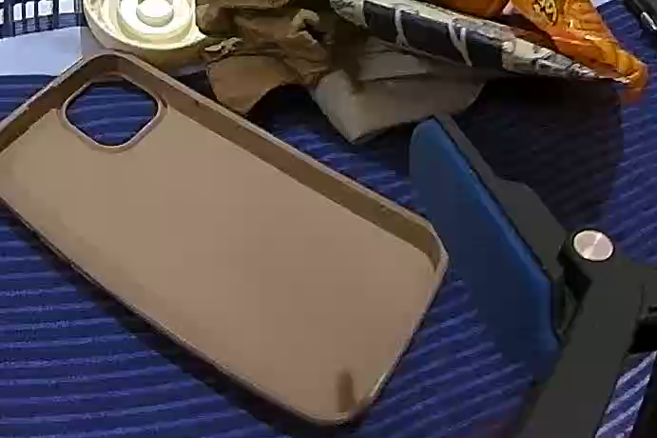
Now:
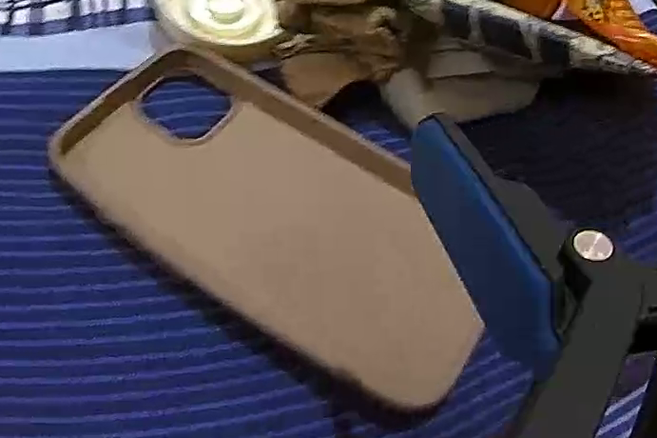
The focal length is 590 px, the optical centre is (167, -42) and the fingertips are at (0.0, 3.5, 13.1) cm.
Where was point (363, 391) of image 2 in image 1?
[281, 403]
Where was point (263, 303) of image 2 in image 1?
[181, 311]
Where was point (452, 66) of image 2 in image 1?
[383, 68]
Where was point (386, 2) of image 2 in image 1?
[308, 5]
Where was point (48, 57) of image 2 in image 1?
out of view
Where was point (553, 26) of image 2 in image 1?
[492, 25]
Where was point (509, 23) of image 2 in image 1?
[436, 25]
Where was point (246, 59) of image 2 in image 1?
[173, 63]
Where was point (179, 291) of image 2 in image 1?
[96, 299]
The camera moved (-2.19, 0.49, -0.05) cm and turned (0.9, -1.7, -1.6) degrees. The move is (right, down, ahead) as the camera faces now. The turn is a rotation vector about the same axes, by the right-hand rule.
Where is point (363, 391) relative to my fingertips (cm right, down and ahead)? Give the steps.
Same point in image 1: (281, 403)
Lens distortion: too large to triangulate
Estimated depth: about 11.9 cm
Right of the camera: about 5.2 cm
Down from the camera: about 11.5 cm
Offset = (right, down, depth) - fingertips = (5.2, 11.5, 11.9) - (0.0, 3.5, 13.1) = (5.2, 8.0, -1.2) cm
Between the fingers? no
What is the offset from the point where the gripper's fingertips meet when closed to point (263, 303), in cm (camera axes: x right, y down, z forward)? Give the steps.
Same point in image 1: (181, 311)
Lens distortion: too large to triangulate
Estimated depth: about 14.5 cm
Right of the camera: about 2.7 cm
Down from the camera: about 9.8 cm
Offset = (right, down, depth) - fingertips = (2.7, 9.8, 14.5) - (0.0, 3.5, 13.1) = (2.7, 6.3, 1.4) cm
Between the fingers? no
